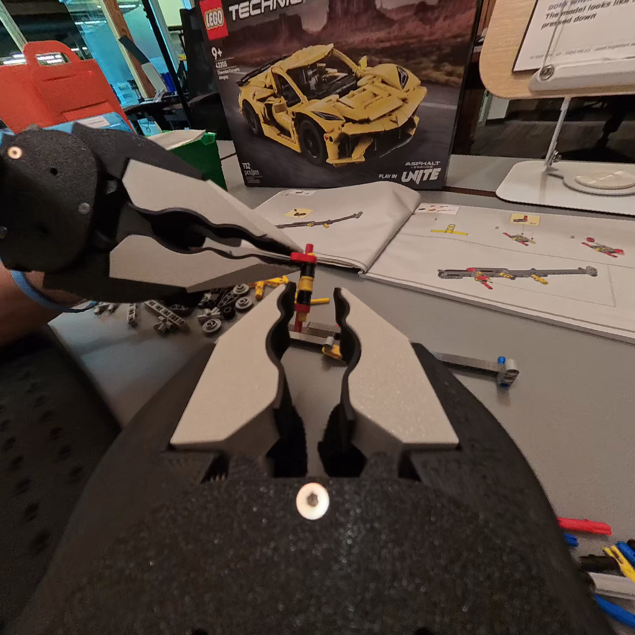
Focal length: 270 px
the depth at point (572,350) (metres)?
About 0.20 m
How far is the set box at (336,93) from where the picture was taken (metres)?
About 0.39 m
Check whether the open manual at (481,261) lies at a greater depth than the document stand at (567,178). Reply YES or NO.
NO
